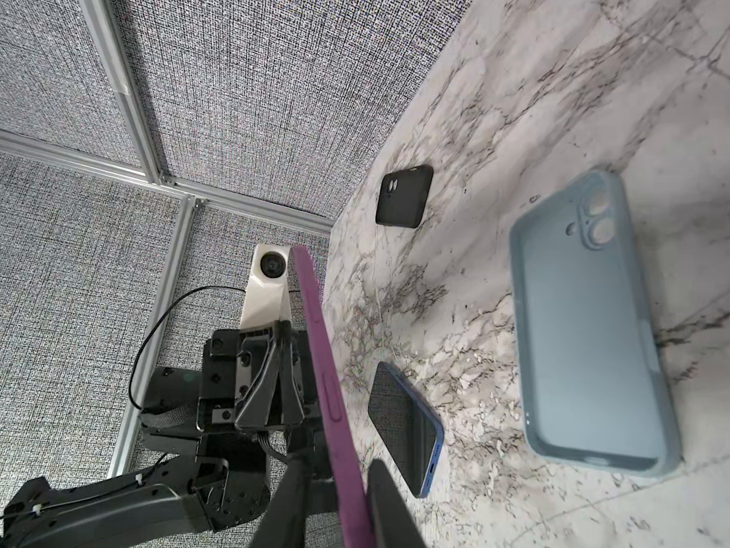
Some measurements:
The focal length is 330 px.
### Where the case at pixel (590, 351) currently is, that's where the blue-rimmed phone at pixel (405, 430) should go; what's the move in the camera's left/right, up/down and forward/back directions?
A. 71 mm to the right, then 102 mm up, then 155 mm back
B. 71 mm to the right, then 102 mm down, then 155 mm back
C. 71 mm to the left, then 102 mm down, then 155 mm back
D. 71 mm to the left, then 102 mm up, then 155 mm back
A. 71 mm to the right, then 102 mm up, then 155 mm back

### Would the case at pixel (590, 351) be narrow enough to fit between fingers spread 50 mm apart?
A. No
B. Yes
A. No

